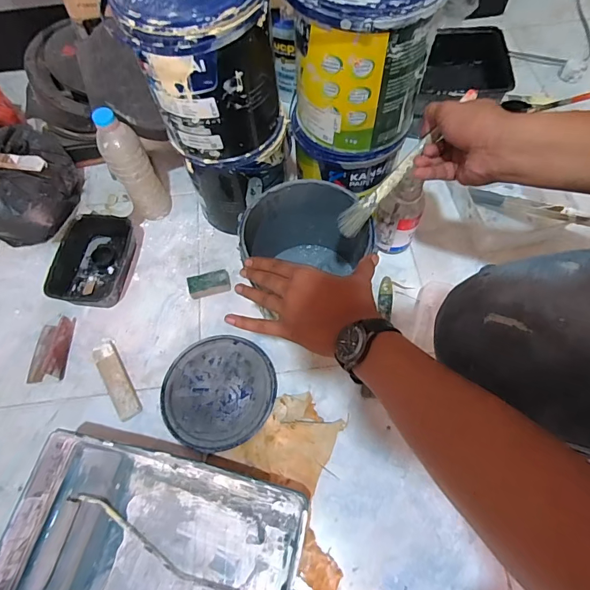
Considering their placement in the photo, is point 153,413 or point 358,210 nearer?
point 358,210

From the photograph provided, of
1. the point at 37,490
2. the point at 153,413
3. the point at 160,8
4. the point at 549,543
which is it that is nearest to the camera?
the point at 549,543

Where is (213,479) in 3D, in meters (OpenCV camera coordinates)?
(-0.112, 0.255, 0.550)

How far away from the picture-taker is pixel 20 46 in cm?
94.4

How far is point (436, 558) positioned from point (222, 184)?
63.5 centimetres

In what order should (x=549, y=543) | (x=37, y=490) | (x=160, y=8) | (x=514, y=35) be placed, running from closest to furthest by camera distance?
1. (x=549, y=543)
2. (x=160, y=8)
3. (x=37, y=490)
4. (x=514, y=35)

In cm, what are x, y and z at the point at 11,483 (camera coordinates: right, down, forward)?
(-41.5, 27.5, 58.3)

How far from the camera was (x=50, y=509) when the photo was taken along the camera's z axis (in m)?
0.560

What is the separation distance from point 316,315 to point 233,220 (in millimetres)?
367

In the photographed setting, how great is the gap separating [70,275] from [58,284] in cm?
2.6

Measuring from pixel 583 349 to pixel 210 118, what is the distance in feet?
1.564

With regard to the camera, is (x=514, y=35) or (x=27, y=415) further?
(x=514, y=35)

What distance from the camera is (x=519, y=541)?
20.7 centimetres

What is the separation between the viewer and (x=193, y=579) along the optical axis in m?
0.496

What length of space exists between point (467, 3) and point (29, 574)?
126.2 centimetres

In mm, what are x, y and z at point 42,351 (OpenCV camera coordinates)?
(-417, 93, 657)

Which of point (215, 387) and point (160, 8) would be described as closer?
point (160, 8)

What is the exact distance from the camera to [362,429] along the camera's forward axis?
1.990ft

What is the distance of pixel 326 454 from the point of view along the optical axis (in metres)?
0.585

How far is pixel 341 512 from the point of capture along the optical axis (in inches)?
21.83

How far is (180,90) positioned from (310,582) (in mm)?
642

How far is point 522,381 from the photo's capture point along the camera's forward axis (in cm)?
31.8

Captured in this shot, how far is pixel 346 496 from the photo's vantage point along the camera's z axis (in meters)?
0.564
